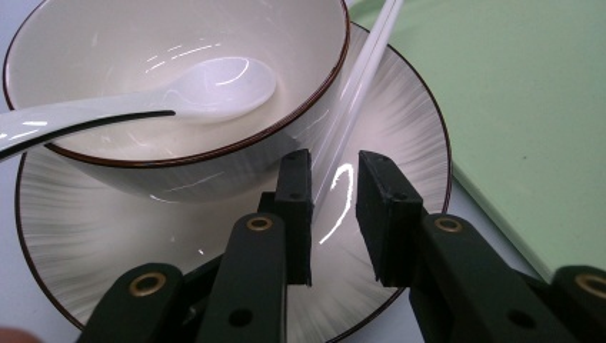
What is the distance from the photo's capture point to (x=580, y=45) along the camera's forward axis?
0.20 m

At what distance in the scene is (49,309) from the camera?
13.5 cm

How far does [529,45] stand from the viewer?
20.5 cm

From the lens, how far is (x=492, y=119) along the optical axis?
179 millimetres

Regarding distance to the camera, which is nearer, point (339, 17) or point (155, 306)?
point (155, 306)

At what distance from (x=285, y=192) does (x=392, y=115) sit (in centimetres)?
10.4

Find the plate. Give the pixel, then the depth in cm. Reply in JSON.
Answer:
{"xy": [410, 136], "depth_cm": 15.1}

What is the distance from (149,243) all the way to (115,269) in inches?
0.65

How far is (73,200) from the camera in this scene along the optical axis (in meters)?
0.13

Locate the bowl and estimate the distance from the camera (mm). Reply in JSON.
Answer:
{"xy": [142, 46], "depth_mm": 140}

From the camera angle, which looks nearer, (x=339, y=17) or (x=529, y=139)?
(x=339, y=17)

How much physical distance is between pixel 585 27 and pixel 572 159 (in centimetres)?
11.3

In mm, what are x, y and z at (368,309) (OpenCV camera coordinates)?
(23, 47, 105)

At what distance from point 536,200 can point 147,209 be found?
7.57 inches

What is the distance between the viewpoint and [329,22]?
0.12m

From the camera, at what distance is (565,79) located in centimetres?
19.2

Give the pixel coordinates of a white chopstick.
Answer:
[353, 93]

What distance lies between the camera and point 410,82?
0.15 metres

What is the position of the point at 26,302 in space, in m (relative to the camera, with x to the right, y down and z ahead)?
(-0.122, 0.058, 0.137)

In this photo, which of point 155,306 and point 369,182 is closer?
point 155,306
